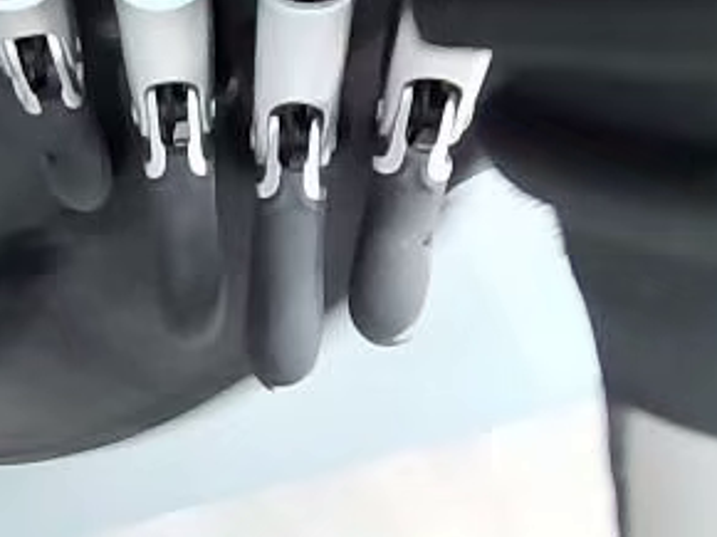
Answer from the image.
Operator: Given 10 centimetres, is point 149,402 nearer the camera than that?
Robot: no
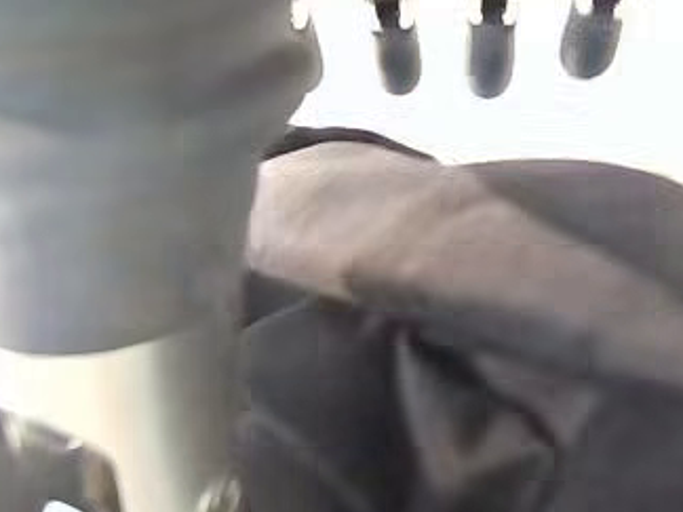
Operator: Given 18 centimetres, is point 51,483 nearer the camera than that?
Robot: yes
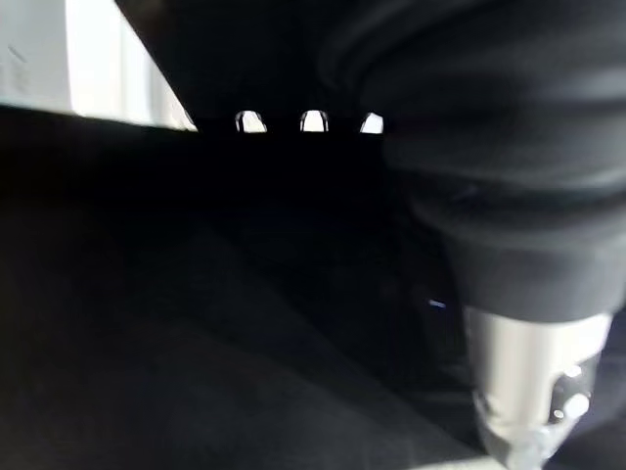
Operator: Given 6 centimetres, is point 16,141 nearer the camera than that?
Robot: no
